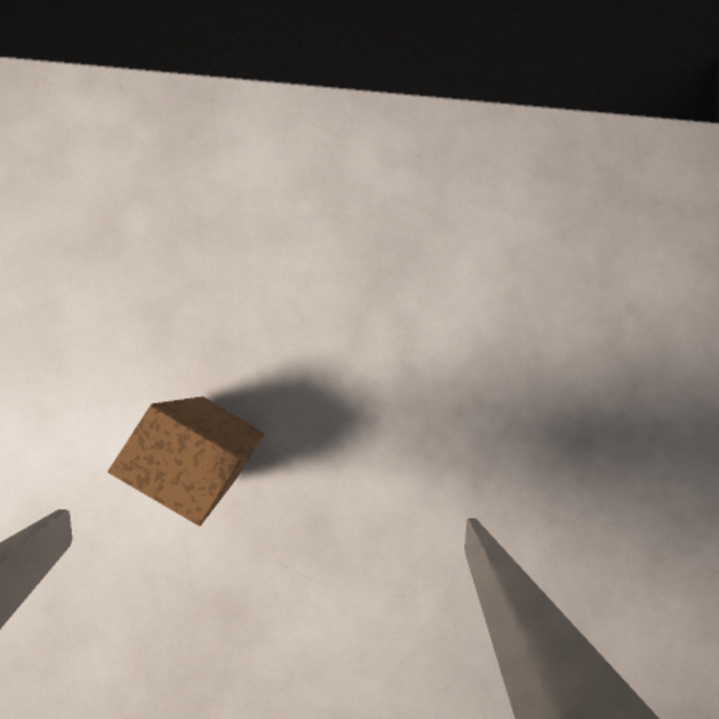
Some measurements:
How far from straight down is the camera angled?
~6°
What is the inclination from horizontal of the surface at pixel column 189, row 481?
~0°
